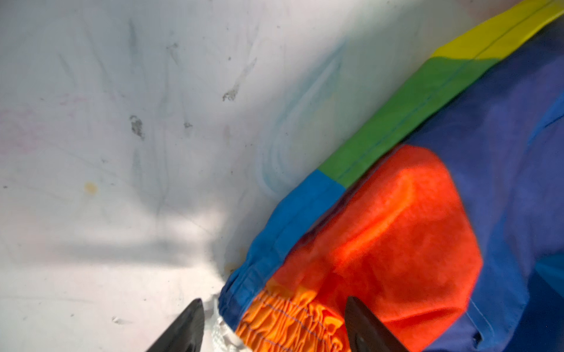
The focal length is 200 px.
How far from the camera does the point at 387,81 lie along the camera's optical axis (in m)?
0.106

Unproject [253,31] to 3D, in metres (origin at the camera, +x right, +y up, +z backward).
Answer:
(-0.012, 0.056, -0.086)

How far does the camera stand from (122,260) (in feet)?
0.308

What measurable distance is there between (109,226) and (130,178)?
25 millimetres

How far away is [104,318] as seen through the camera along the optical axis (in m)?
0.098

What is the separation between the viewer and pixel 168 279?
0.103 m

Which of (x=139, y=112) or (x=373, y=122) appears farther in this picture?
(x=373, y=122)

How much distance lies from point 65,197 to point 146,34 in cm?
7.2

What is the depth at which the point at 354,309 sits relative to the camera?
0.263ft

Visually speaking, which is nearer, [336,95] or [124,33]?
[124,33]

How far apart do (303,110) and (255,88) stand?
0.025 metres

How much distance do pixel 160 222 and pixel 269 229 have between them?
0.054m

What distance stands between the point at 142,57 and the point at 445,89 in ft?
0.419

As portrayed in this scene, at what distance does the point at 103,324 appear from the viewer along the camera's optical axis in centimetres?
9.9

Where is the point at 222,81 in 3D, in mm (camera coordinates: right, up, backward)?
(-26, 38, -87)

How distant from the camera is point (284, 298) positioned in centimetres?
10.0

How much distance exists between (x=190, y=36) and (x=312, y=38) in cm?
5.1

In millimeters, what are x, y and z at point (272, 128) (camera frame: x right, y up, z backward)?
(-5, 21, -97)

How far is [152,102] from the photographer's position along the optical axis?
0.082 meters

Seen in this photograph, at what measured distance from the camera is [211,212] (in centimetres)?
10.0
